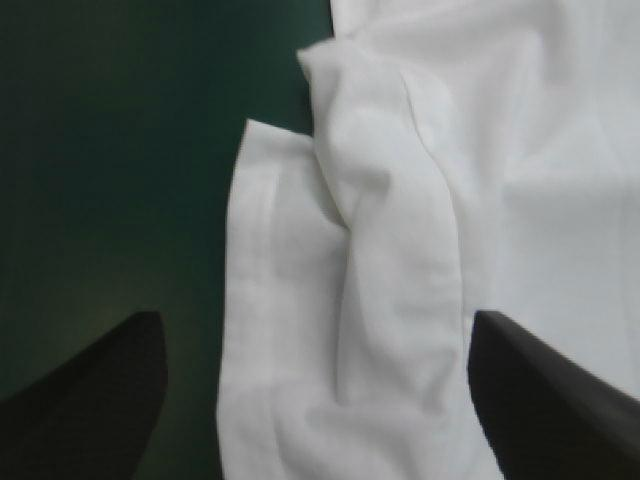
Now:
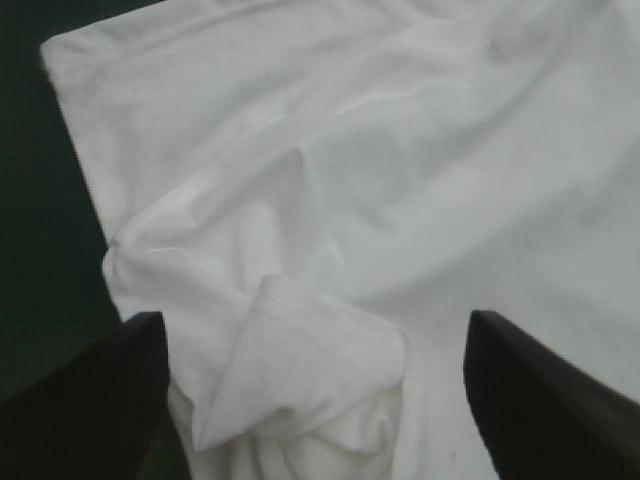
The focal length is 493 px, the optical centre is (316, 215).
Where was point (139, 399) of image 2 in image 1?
on the gripper
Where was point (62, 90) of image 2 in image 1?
out of view
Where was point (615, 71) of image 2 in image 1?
out of view
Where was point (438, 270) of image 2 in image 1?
out of view
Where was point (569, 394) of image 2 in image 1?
on the gripper
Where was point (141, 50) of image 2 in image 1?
out of view
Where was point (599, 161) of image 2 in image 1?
out of view
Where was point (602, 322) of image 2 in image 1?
out of view
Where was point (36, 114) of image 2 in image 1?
out of view
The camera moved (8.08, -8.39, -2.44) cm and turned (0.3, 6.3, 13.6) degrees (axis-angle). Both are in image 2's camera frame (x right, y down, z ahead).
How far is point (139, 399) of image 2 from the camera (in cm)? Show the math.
In image 1: it moves with the camera, so can't triangulate
Estimated depth ≈ 10.2 cm
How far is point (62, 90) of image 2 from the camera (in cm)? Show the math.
In image 1: out of view, so can't triangulate
Estimated depth ≈ 27.4 cm
